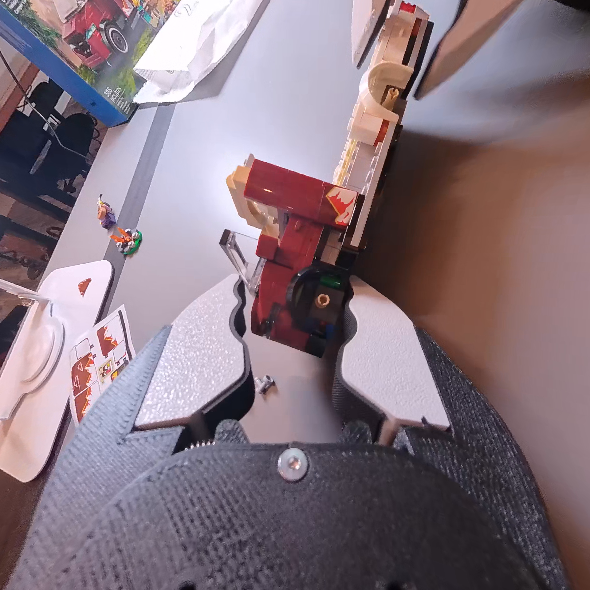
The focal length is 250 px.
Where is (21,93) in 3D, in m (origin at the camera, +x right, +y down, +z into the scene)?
(-1.240, -0.911, 1.122)

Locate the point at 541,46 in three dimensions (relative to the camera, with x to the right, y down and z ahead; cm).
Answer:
(15.8, -15.9, 15.8)

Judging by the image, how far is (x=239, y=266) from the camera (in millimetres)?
119

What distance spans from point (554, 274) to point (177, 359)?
17.1 centimetres

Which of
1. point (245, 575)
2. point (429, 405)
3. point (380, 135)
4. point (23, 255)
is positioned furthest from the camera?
point (23, 255)

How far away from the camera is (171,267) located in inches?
9.72

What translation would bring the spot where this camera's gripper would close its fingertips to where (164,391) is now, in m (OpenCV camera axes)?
(-0.035, 0.035, -0.076)

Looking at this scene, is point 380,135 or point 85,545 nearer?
point 85,545

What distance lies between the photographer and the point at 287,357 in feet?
0.542

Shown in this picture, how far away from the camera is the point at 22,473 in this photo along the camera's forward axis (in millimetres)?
235

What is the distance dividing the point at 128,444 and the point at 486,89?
261mm

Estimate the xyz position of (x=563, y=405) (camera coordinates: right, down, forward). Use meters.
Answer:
(0.114, 0.047, 0.105)

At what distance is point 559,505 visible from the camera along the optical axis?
9.7 cm

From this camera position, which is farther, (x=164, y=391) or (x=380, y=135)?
(x=380, y=135)

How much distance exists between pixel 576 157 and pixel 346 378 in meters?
0.176

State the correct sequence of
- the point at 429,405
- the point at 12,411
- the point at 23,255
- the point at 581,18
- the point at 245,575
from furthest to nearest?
the point at 23,255 > the point at 12,411 > the point at 581,18 > the point at 429,405 > the point at 245,575

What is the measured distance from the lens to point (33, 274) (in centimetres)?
218.1

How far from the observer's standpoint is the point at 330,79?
0.235 m

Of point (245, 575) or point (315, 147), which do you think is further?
point (315, 147)

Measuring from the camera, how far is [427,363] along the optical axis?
0.254 feet

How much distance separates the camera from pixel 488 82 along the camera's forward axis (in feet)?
0.545

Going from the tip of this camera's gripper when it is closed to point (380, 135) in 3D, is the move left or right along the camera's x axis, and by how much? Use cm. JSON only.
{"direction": "right", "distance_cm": 4.0}

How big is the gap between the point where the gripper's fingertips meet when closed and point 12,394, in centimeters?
37.0

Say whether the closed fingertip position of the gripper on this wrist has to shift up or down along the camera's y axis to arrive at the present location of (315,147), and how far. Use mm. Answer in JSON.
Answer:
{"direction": "up", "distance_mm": 120}

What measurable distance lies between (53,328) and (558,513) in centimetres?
42.8

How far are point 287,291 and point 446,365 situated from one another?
59mm

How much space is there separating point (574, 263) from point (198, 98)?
42.8cm
